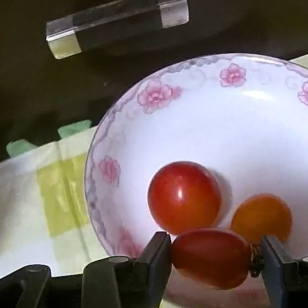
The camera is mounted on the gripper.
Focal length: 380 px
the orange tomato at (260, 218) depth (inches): 7.7
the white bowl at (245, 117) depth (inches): 10.6
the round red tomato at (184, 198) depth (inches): 8.0
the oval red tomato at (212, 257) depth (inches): 5.6
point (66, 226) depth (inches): 9.9
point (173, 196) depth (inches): 8.0
